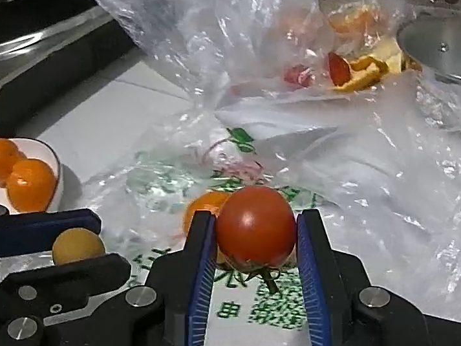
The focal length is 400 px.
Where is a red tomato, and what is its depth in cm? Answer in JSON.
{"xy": [255, 220], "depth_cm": 11.1}
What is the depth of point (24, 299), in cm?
11.1
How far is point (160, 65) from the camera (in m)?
0.510
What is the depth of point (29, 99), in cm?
40.5
